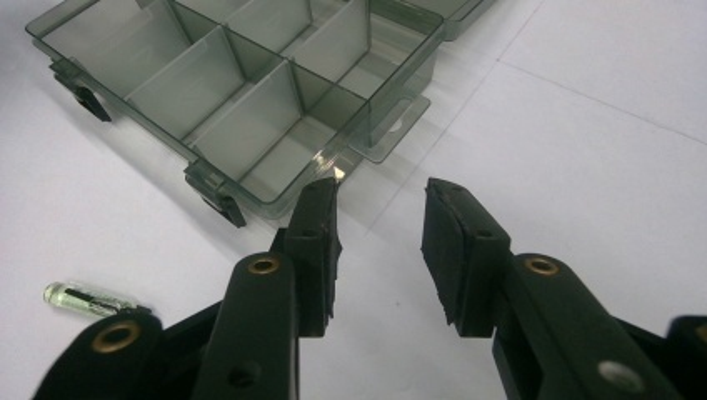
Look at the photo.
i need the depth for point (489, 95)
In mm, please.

~208 mm

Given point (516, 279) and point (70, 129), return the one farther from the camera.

point (70, 129)

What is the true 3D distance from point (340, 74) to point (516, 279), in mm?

~178 mm

